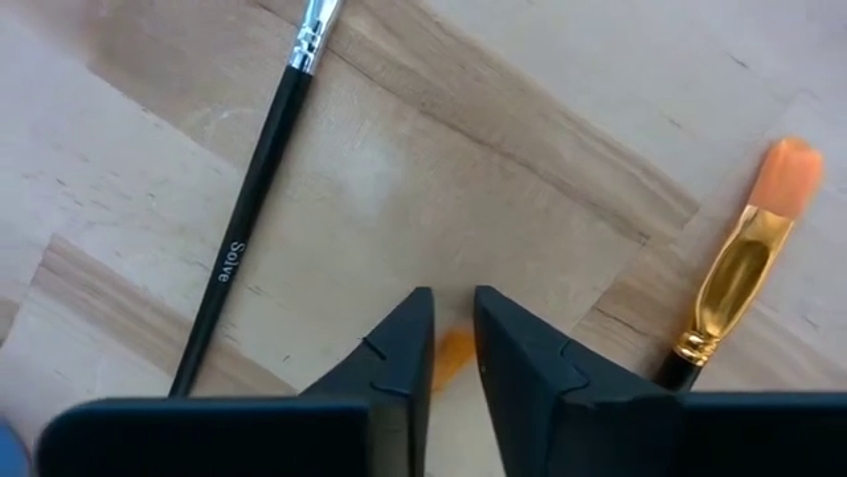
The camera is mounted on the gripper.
**Question:** Loading items starting from the right side of the image, is the gold ferrule at (743, 265) loaded after or before the silver ferrule at (312, 47)?
**Answer:** before

**Question:** To move the view from the gold ferrule at (743, 265) over to the silver ferrule at (312, 47), should the camera pan right or left?
**Answer:** left

**Question:** If a waterline drawn on the image rose steadily from its bottom edge, which of the gold ferrule at (743, 265) or the silver ferrule at (312, 47) would it reach last?
**Answer:** the silver ferrule

